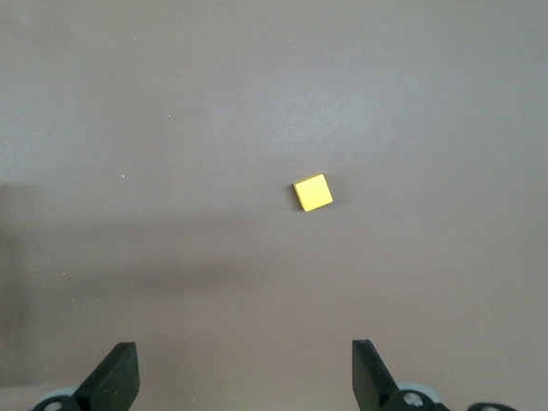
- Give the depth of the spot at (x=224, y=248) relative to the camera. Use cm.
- 67.2 centimetres.
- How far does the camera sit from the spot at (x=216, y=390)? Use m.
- 0.708 metres.
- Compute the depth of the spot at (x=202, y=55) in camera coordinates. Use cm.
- 62.9 centimetres.
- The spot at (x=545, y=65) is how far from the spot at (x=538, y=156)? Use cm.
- 15.5 centimetres.
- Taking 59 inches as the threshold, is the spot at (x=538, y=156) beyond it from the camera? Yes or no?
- No.
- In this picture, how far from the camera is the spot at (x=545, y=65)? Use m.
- 0.639 metres.
